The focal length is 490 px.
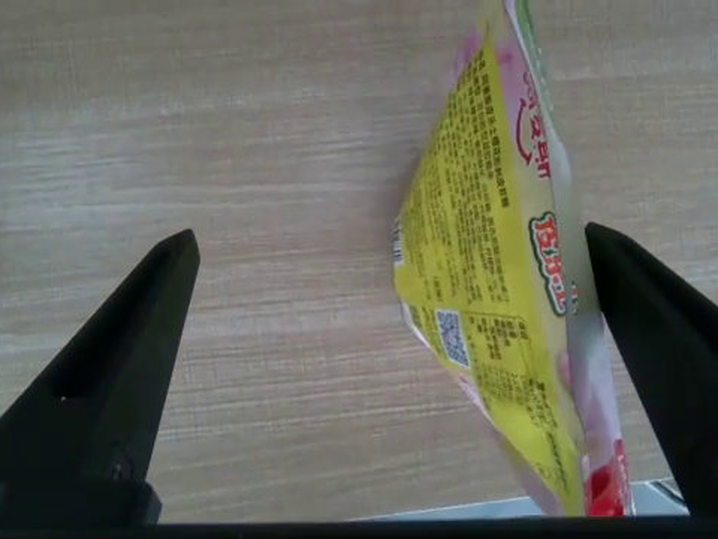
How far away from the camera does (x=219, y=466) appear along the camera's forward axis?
29.6 cm

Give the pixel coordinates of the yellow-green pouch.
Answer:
(507, 300)

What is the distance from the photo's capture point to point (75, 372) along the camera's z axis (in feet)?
0.248

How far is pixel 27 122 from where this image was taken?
27.2 cm

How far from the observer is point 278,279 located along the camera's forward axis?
0.953 ft

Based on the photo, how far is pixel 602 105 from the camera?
298 mm

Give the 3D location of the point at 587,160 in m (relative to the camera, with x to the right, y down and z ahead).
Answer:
(0.140, -0.067, 0.300)

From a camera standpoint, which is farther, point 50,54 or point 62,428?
point 50,54

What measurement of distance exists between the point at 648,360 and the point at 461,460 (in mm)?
237

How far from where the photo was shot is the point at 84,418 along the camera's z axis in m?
0.067

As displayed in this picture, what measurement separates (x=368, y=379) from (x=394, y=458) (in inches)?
2.11

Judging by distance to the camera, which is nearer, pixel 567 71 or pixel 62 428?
pixel 62 428

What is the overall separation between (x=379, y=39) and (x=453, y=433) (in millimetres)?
243

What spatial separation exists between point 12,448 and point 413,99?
268 mm

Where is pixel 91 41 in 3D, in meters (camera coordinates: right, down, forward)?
(-0.153, -0.131, 0.271)

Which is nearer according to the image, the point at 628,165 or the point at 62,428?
the point at 62,428

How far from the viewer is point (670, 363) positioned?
8.6 centimetres

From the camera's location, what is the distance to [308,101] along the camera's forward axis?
0.928 ft
